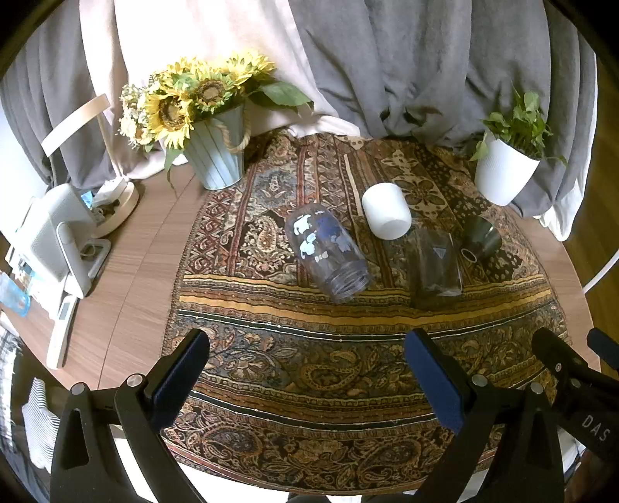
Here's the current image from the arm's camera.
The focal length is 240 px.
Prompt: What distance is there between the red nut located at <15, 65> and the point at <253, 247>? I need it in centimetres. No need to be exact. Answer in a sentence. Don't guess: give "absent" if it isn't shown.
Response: absent

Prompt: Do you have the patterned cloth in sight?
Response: Yes.

